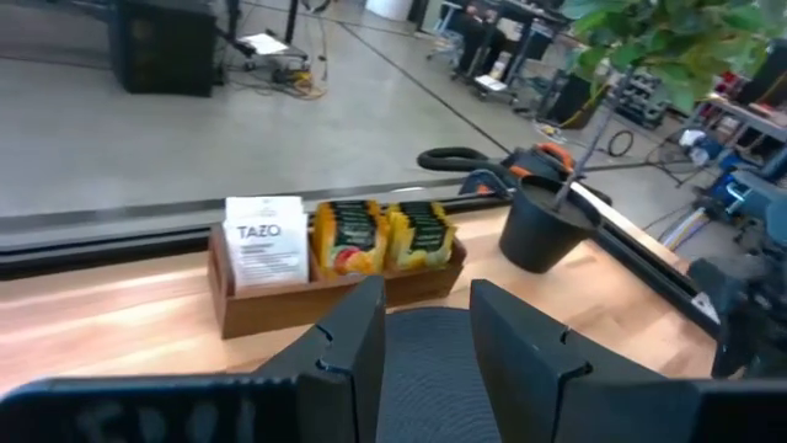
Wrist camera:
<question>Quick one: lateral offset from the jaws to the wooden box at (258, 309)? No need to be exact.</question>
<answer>12 cm left</answer>
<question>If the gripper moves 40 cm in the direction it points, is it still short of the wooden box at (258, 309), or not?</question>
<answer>no</answer>
